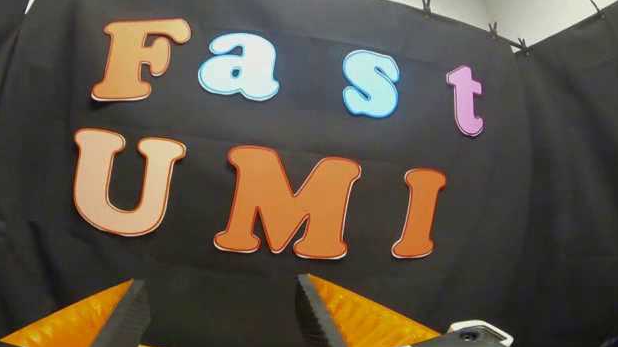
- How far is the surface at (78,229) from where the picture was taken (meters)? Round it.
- Looks like 0.61 meters.
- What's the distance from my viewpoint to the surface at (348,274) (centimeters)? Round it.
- About 79 centimeters from the camera.
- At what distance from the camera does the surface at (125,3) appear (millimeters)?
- 624 millimeters.
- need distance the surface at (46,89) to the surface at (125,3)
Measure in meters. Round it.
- I'd say 0.34 meters.
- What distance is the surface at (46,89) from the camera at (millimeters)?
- That's 577 millimeters.
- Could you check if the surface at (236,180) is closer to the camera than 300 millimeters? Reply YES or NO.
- NO
